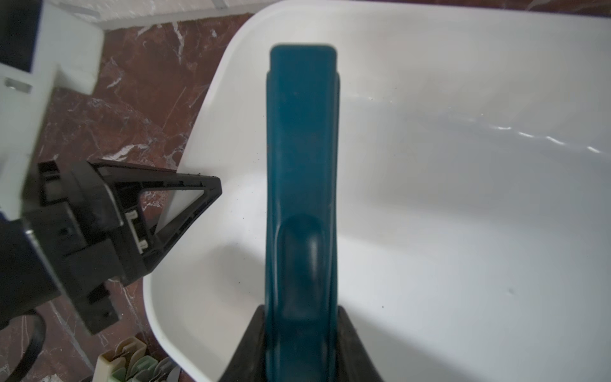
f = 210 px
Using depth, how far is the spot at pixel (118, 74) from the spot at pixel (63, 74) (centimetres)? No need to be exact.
30 centimetres
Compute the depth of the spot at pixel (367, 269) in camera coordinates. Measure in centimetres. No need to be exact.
18 centimetres
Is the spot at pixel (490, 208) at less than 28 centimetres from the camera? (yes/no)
Yes
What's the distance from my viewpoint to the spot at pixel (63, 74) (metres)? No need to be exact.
0.10 metres
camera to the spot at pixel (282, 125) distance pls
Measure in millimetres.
65 millimetres
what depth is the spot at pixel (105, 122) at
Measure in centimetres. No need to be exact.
31 centimetres
